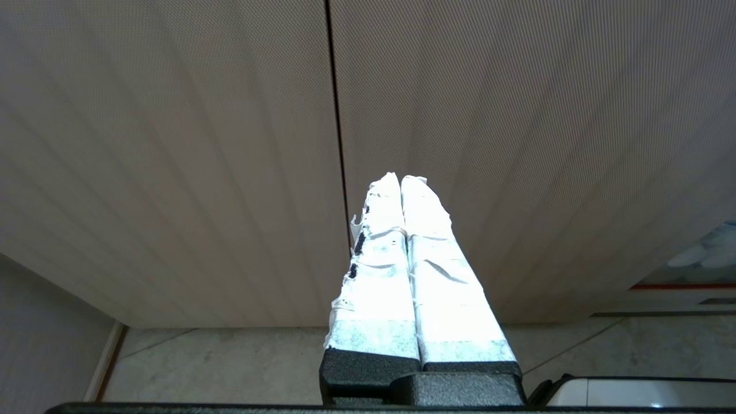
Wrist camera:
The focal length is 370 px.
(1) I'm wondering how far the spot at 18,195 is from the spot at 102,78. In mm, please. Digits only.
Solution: 202
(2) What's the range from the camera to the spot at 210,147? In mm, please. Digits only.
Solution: 294
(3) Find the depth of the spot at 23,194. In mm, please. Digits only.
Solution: 350
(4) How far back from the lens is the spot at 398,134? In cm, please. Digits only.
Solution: 28.3
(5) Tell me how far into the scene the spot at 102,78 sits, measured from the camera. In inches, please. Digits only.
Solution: 9.6
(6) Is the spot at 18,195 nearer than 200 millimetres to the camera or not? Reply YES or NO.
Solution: NO
